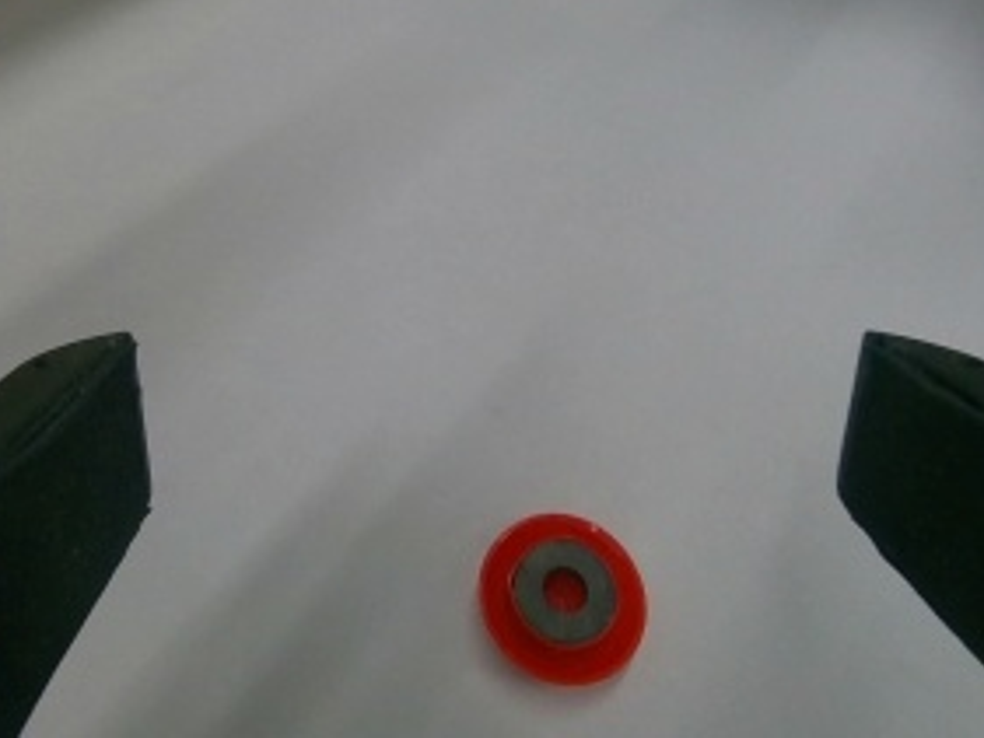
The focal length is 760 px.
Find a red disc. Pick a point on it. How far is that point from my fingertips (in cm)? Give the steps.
Where the fingertips would meet: at (478, 369), depth ≈ 11.4 cm
Red disc: at (565, 662), depth ≈ 12.8 cm
Ahead = object depth - fingertip depth = 12.8 - 11.4 = 1.4 cm
Right of the fingertips ≈ 1.6 cm
Down from the fingertips ≈ 5.1 cm
Straight-line distance = √(ahead² + right² + down²) = √(1.4² + 1.6² + 5.1²) = 5.5 cm
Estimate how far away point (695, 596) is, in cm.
14.1
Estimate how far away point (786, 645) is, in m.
0.14
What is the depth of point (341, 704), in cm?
12.6
